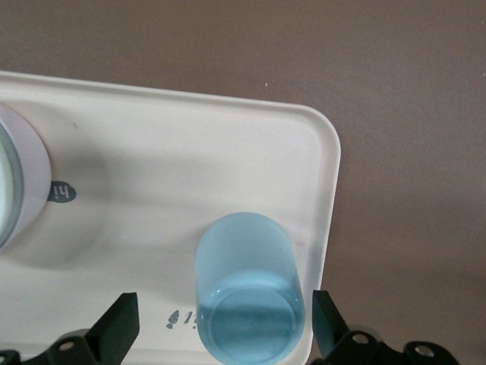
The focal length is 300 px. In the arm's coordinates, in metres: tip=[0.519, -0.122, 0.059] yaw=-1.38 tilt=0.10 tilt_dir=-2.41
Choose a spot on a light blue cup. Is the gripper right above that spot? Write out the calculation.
Light blue cup: at (250, 304)
Spot straight below the gripper: (226, 297)
Gap right in the picture ~ 0.011 m
Gap up in the picture ~ 0.012 m, ignoring height (the point only appears below the landing spot because of the viewpoint)
Picture right, in the arm's axes = (cos(yaw), sin(yaw)) = (cos(-1.38), sin(-1.38)) = (0.190, -0.982)
Picture up, in the arm's axes = (-sin(yaw), cos(yaw)) = (0.982, 0.190)
Move = gap right * picture right + gap up * picture up = 0.011 * (0.190, -0.982) + 0.012 * (0.982, 0.190) = (0.014, -0.009) m
New position = tip + move = (0.519, -0.122) + (0.014, -0.009) = (0.533, -0.131) m
Distance to move = sqrt(0.014**2 + (-0.009)**2) = 0.017 m
Lined up (within 0.02 m)? 0.017 < 0.02, so yes
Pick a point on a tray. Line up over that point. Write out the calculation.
Tray: at (153, 163)
Spot straight below the gripper: (226, 297)
Gap right in the picture ~ -0.052 m
Gap up in the picture ~ 0.069 m
Picture right, in the arm's axes = (cos(yaw), sin(yaw)) = (cos(-1.38), sin(-1.38)) = (0.190, -0.982)
Picture up, in the arm's axes = (-sin(yaw), cos(yaw)) = (0.982, 0.190)
Move = gap right * picture right + gap up * picture up = -0.052 * (0.190, -0.982) + 0.069 * (0.982, 0.190) = (0.058, 0.064) m
New position = tip + move = (0.519, -0.122) + (0.058, 0.064) = (0.577, -0.058) m
Distance to move = sqrt(0.058**2 + 0.064**2) = 0.086 m
Lined up before the move (within 0.02 m)? 0.086 >= 0.02, so no
